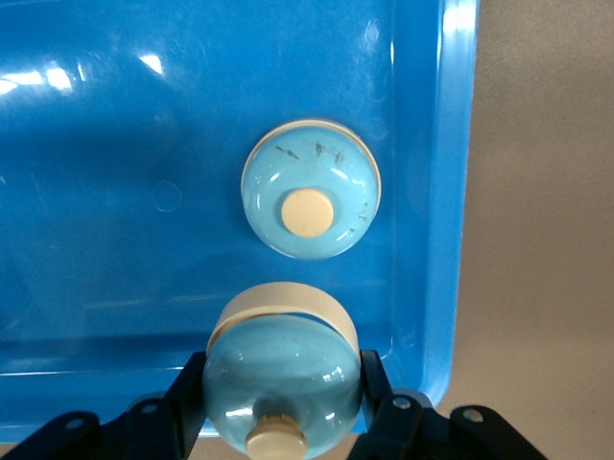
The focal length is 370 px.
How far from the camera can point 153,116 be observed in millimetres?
174

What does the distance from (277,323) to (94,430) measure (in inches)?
2.32

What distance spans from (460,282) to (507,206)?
0.151 feet

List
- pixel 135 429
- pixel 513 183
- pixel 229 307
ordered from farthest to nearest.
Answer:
pixel 513 183, pixel 229 307, pixel 135 429

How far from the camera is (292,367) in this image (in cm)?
11.4

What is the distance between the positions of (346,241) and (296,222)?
24 mm

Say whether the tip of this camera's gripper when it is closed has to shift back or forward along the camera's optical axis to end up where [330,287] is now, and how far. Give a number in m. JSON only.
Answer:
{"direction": "forward", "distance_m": 0.037}

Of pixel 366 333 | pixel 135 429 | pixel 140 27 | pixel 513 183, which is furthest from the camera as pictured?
pixel 366 333

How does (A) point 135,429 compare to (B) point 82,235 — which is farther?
(B) point 82,235

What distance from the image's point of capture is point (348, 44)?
0.159 meters

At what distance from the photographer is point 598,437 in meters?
0.239

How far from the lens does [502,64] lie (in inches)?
6.38

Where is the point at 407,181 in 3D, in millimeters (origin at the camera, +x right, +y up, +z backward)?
(44, 23, -168)

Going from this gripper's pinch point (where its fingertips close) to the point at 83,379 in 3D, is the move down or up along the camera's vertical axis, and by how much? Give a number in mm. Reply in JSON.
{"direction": "down", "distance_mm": 31}

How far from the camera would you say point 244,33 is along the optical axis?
0.159m

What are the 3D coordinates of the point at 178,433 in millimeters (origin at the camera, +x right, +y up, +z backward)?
(-40, -63, -114)

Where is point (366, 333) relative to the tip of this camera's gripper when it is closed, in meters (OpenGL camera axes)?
(0.043, 0.001, -0.047)

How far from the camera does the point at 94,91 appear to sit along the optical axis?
0.559 ft

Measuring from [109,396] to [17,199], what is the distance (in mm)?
123

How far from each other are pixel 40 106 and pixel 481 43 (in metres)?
0.203

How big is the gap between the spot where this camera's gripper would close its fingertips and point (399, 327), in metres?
0.071

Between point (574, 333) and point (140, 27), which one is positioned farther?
point (574, 333)

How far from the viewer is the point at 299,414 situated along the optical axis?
4.52 inches

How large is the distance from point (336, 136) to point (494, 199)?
0.306 feet

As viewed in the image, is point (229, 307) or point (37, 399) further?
point (37, 399)

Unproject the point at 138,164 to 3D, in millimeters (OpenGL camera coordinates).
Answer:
(-84, 33, -182)

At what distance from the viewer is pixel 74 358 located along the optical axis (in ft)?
0.746
